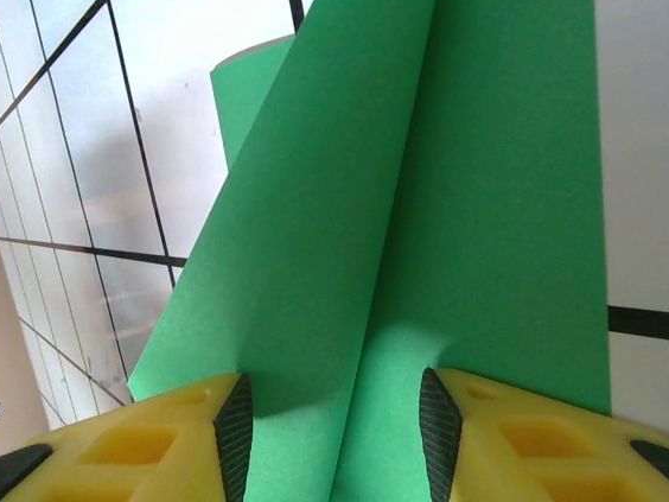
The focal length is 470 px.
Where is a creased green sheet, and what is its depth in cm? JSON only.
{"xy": [491, 291], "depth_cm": 7.9}
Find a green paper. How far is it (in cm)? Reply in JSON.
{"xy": [241, 81], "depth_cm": 11.7}
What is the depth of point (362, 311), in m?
0.09
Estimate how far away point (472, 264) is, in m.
0.08
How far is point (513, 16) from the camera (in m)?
0.07
